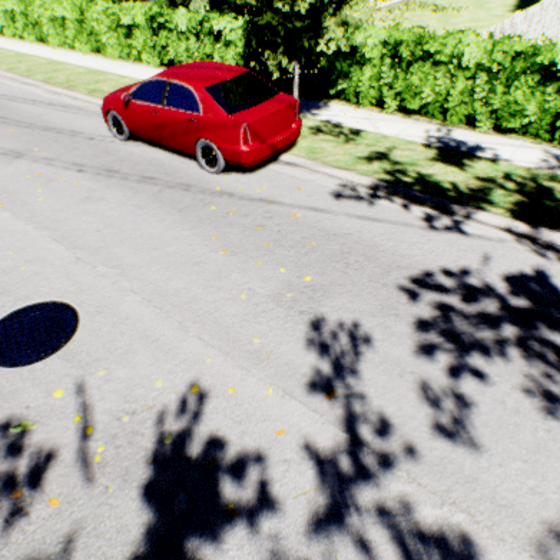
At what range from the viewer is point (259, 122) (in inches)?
315

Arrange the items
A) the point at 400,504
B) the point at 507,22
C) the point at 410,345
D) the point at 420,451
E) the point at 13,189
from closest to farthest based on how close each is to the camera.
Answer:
the point at 400,504 → the point at 420,451 → the point at 410,345 → the point at 13,189 → the point at 507,22

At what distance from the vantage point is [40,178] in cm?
889

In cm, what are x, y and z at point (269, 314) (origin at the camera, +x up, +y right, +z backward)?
(-41, -14, -571)

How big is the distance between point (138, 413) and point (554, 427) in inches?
156

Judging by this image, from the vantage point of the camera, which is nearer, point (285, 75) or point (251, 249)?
point (251, 249)

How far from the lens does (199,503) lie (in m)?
3.96

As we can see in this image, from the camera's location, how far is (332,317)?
18.6 ft

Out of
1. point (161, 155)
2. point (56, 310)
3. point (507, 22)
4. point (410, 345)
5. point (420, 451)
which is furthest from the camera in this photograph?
point (507, 22)

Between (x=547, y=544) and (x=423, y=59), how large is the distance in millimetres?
9871

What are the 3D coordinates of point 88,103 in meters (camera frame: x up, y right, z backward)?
(5.10, -5.54, -12.61)

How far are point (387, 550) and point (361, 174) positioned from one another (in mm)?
6190

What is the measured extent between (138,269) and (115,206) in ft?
6.68

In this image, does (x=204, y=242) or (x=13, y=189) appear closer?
(x=204, y=242)

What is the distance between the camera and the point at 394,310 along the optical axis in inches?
226

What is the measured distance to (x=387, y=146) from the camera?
9256 mm

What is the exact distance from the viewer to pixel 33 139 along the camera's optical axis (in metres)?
10.6

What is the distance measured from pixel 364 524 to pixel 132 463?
2.08 m

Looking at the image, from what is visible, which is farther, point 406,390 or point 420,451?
point 406,390

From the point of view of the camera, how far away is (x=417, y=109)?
34.5 ft

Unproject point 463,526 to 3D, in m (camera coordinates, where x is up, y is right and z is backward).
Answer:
(-1.91, 1.42, -3.81)

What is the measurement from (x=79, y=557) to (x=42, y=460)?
3.37 feet

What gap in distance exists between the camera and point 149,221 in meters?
7.50
